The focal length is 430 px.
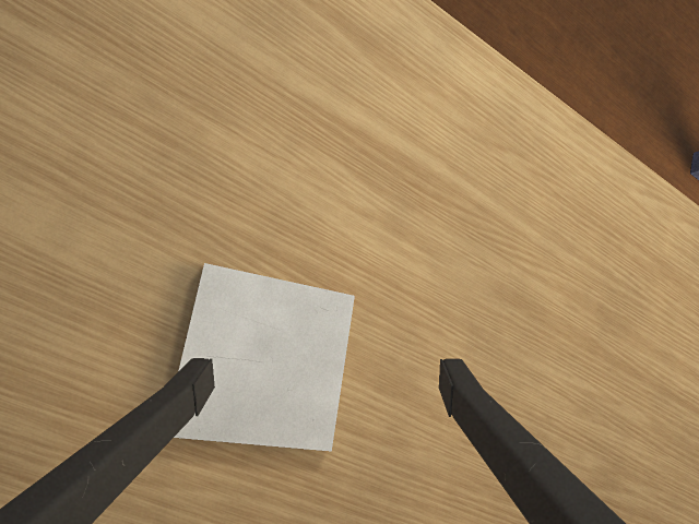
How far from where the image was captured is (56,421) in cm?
16.8

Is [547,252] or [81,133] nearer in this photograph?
[81,133]

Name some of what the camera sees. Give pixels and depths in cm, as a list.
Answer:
- tile [268, 359]: 19.6 cm

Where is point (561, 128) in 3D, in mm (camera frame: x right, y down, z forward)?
(150, -94, 304)

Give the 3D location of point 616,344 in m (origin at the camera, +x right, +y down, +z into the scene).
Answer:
(0.177, 0.055, 0.286)

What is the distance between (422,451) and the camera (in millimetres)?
222

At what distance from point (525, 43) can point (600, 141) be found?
53.08 inches

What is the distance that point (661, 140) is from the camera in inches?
63.53

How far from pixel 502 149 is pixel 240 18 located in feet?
0.57

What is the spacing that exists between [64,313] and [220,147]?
0.10 m

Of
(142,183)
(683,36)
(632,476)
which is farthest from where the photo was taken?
(683,36)

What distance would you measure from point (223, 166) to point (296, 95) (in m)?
0.06

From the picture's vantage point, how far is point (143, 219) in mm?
193

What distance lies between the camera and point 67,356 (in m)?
0.17

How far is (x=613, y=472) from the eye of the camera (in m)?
0.27

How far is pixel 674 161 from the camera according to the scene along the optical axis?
1621 millimetres

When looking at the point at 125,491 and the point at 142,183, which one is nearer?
the point at 125,491

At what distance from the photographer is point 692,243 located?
336 millimetres
